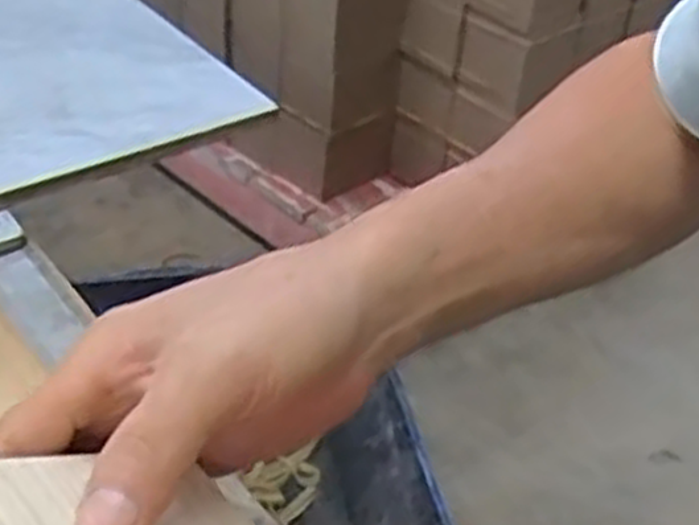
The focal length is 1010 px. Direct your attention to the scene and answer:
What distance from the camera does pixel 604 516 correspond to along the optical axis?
1319mm

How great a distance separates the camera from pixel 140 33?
69.3 cm

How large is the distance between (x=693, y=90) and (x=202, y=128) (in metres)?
0.298

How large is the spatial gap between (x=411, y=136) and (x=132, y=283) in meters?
0.515

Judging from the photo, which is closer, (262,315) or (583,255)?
(262,315)

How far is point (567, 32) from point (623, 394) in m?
0.493

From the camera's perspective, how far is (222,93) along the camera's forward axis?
0.617 meters

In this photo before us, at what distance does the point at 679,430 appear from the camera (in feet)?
4.541

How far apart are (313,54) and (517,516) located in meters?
0.722

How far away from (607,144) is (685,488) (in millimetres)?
1103

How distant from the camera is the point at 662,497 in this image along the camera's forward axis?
1.345 metres

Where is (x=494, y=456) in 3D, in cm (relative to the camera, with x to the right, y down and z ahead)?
(18.7, 25.0, 127.0)

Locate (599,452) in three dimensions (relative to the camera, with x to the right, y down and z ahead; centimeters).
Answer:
(34.0, 26.0, 134.6)

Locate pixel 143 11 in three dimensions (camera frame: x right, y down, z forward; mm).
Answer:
(-142, -171, 724)

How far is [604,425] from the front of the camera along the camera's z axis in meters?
1.358

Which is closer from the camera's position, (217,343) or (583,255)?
(217,343)

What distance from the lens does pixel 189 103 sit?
0.608 metres

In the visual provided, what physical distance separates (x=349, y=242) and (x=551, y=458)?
1.073 metres

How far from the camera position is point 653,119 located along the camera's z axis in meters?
0.394

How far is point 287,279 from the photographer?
289 millimetres
